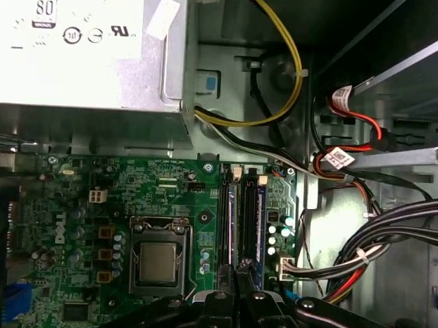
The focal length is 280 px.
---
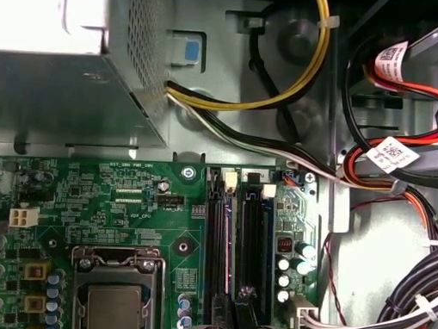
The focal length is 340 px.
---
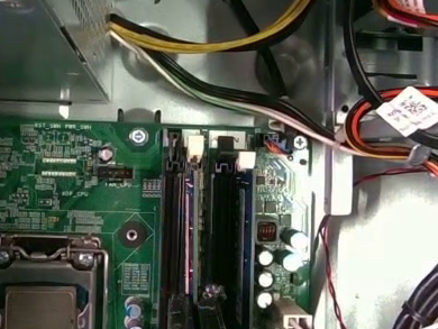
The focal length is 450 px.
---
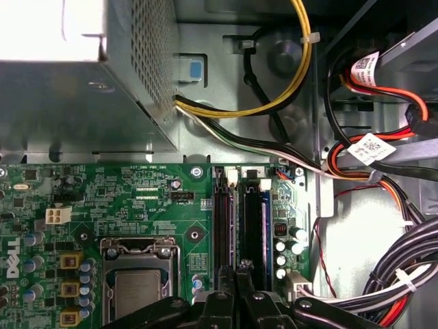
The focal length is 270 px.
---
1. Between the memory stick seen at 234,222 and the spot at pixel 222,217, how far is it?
0.9 cm
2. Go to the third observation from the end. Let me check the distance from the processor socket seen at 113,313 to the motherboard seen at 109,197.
6.5 cm
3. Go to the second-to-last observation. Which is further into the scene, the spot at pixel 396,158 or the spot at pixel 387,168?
the spot at pixel 387,168
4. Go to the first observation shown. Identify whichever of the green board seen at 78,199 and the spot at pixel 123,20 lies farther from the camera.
the green board seen at 78,199
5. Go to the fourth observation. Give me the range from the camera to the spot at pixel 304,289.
16.8 cm
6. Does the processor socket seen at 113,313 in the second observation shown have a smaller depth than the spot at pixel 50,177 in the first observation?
yes
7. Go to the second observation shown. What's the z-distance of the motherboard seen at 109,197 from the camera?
19.7 cm
